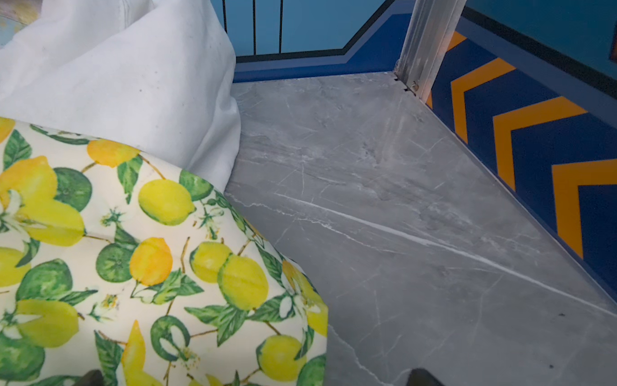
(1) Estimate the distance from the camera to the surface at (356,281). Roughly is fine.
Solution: ~209 millimetres
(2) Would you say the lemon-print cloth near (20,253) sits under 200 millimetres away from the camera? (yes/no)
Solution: yes
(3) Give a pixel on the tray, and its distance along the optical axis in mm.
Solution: not in view
